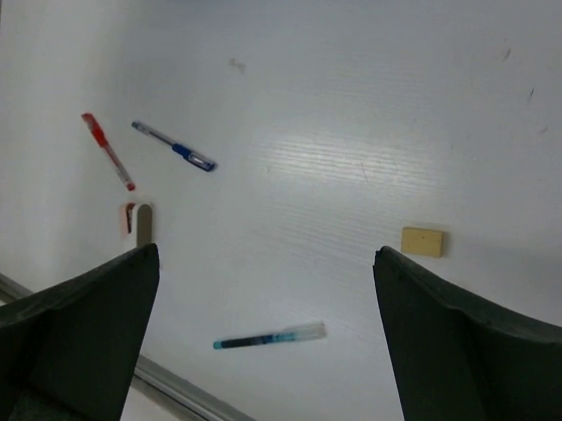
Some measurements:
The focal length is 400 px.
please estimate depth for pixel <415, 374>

104 millimeters or so.

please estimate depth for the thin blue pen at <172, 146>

479 millimeters or so.

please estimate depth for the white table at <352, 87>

366 millimeters or so.

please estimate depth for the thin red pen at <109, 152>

548 millimeters or so.

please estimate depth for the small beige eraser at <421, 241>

330 millimeters or so.

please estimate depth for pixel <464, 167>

320 millimeters or so.

